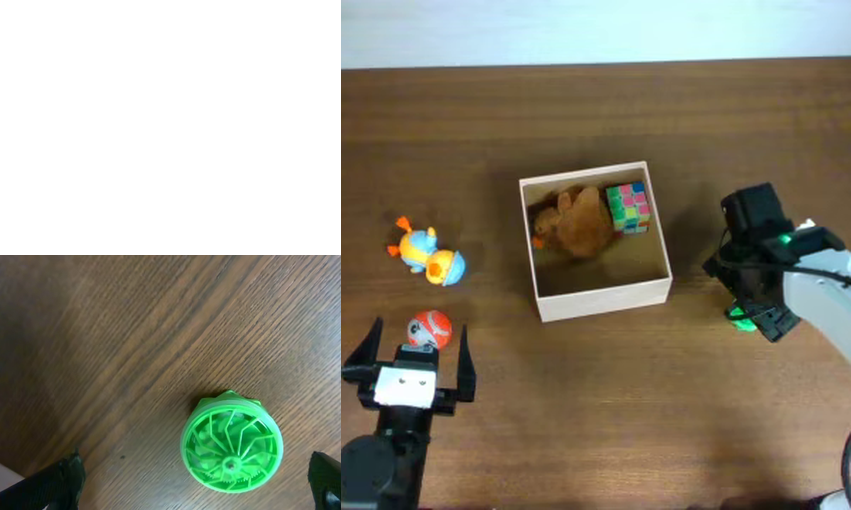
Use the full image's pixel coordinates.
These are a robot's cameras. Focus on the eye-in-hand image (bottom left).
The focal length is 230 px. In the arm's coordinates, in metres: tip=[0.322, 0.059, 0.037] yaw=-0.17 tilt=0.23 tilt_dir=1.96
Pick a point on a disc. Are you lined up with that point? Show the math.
Disc: at (231, 440)
Going straight down, the gripper lands at: (195, 440)
Error right in the picture: about 0.018 m
Error up in the picture: about 0.002 m
Picture right, in the arm's axes = (cos(yaw), sin(yaw)) = (cos(-0.17), sin(-0.17)) = (0.986, -0.169)
Picture up, in the arm's axes = (-sin(yaw), cos(yaw)) = (0.169, 0.986)
Move = error right * picture right + error up * picture up = 0.018 * (0.986, -0.169) + 0.002 * (0.169, 0.986) = (0.018, -0.001) m
Target = tip + move = (0.322, 0.059) + (0.018, -0.001) = (0.340, 0.058) m
Distance to move = sqrt(0.018^2 + (-0.001)^2) = 0.018 m
Lined up (within 0.02 m)? 0.018 < 0.02, so yes
